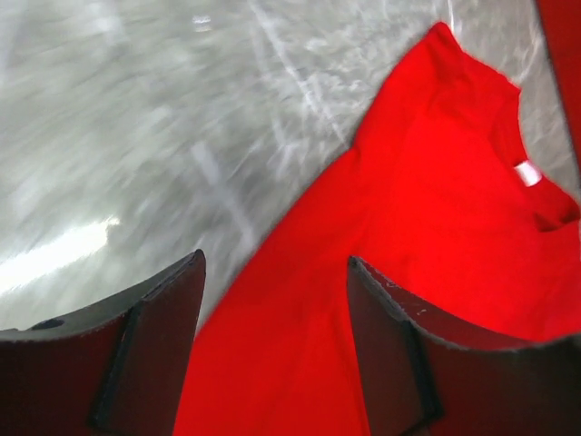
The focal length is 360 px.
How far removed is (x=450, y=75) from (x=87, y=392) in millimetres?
361

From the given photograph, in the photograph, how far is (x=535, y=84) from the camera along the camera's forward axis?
383 mm

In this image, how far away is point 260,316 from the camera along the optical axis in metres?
0.262

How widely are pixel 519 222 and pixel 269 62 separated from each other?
306mm

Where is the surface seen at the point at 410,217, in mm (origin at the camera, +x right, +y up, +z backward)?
(108, 2, -315)

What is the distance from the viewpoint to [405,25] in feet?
1.039

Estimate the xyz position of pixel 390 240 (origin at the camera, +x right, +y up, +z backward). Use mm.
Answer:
(88, -17, -307)

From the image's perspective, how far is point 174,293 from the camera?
0.111 metres

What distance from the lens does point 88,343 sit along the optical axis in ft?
0.212

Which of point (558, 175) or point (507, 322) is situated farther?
point (558, 175)

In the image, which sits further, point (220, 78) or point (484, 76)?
point (484, 76)

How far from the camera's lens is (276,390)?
270mm

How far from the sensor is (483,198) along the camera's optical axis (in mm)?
350

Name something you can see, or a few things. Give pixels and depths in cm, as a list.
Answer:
- small white neck label (526, 173): 35.7 cm

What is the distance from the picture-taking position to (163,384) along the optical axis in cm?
10.3

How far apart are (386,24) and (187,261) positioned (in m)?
0.285

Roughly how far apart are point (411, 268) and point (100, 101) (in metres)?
0.276

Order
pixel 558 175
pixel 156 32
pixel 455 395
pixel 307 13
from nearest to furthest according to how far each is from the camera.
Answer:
pixel 455 395 < pixel 156 32 < pixel 307 13 < pixel 558 175
